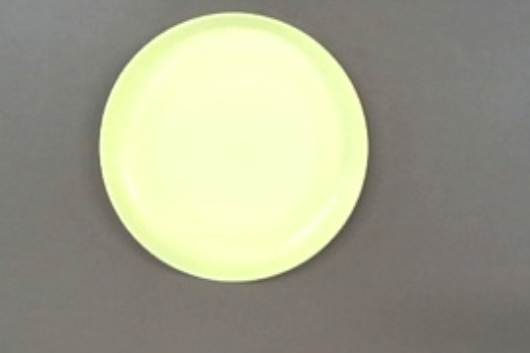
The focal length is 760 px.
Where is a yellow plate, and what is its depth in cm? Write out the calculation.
Pixel: (232, 130)
Endpoints: (234, 14), (234, 281)
Span in pixels = 281 − 14 = 267 px
Physical span ≈ 18.6 cm
Distance from the camera = focal length × physical span ÷ span in pixels = 760 × 18.6 ÷ 267 = 52.9 cm
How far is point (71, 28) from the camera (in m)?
0.530
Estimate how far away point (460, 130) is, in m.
0.539
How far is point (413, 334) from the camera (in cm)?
56.2
